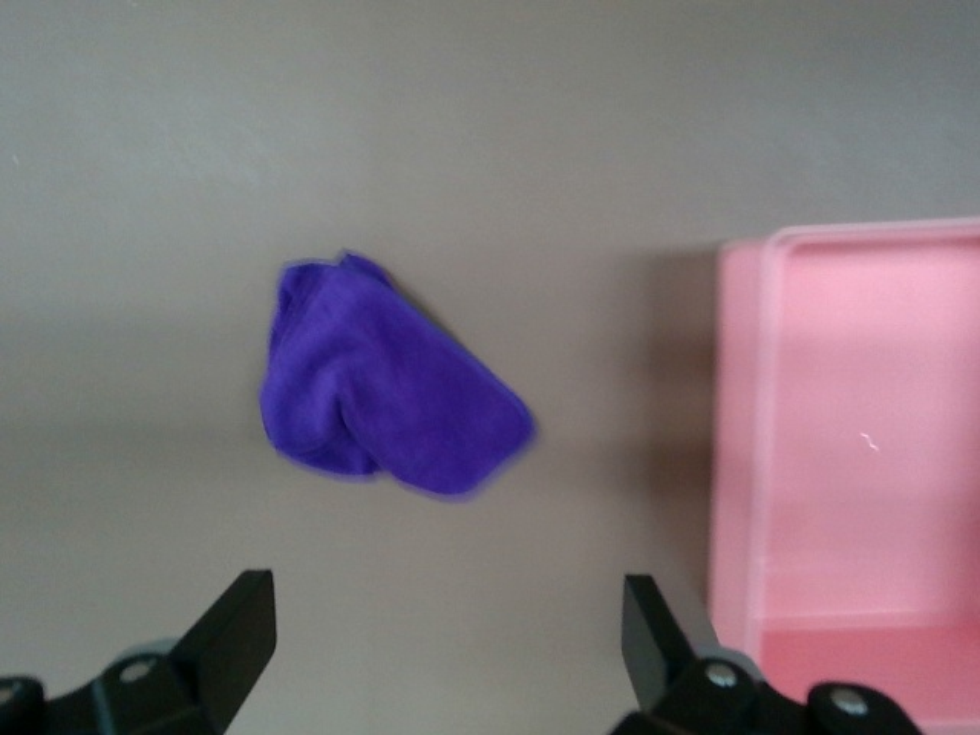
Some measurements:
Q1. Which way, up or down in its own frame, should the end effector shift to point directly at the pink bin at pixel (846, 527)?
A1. down

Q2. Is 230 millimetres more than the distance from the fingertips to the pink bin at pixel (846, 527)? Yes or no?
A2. no

